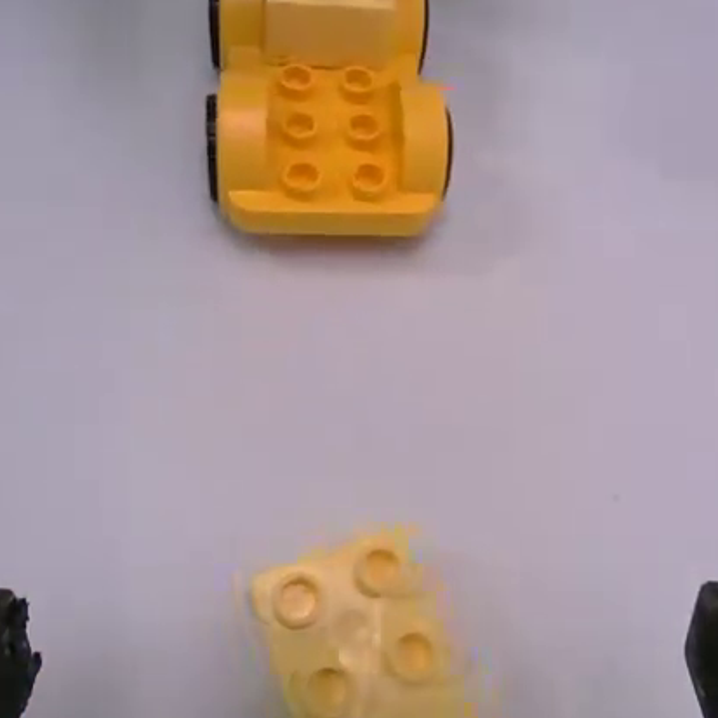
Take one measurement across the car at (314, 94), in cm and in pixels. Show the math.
Real size ≈ 5.6 cm
Edges: (211, 94), (444, 94)
Size in pixels = 444 - 211 = 233 px
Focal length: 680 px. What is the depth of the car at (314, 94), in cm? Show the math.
Distance from the camera = focal length · real size / size in pixels = 680 · 5.6 / 233 = 16.3 cm
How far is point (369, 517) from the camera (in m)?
0.154
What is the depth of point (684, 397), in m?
0.177
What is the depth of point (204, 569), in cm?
14.5
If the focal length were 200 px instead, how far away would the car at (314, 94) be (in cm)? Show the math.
Distance from the camera = focal length · real size / size in pixels = 200 · 5.6 / 233 = 4.8 cm
